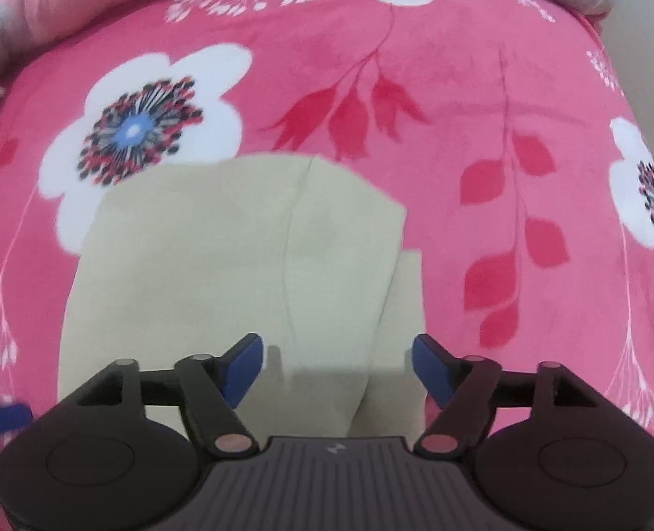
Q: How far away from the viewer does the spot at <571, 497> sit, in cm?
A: About 3.7 cm from the camera.
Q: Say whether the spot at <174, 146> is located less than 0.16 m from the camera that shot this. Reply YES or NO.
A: NO
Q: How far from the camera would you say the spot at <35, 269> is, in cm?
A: 21.4 cm.
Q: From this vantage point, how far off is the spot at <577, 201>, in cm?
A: It's 21.8 cm away.
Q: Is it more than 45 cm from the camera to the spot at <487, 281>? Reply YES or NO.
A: NO
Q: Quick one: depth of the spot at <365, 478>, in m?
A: About 0.049 m.
